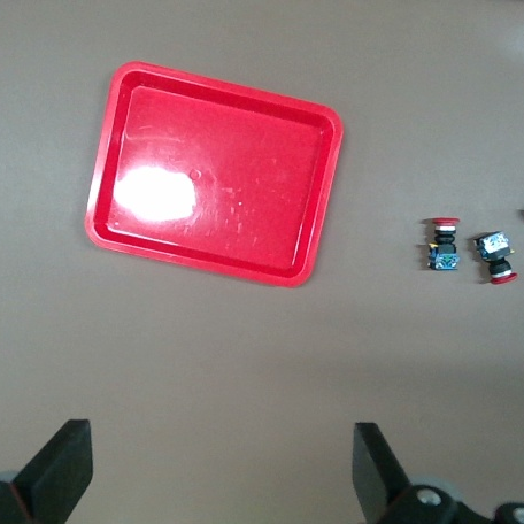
(1) how wide would u say the red tray is
Give it in inches.
Solution: The true width of the red tray is 13.0 inches.
